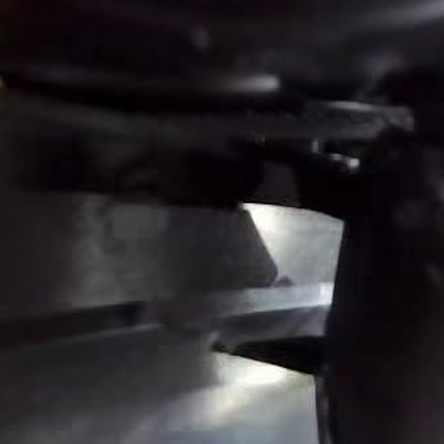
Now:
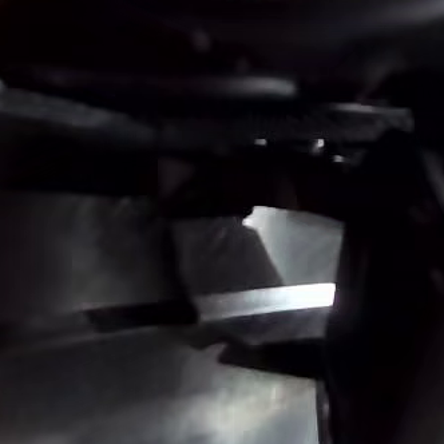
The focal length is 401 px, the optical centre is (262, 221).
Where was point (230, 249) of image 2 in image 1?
moved
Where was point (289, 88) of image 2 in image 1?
on the gripper
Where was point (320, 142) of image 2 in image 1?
on the gripper
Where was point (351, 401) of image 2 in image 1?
on the gripper
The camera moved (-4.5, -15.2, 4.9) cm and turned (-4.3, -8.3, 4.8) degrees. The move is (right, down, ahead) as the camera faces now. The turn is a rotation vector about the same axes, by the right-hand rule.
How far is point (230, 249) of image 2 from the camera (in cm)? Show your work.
In image 1: it moved, so can't triangulate
Estimated depth: about 13.3 cm
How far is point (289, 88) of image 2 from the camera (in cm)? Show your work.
In image 1: it moves with the camera, so can't triangulate
Estimated depth: about 6.5 cm
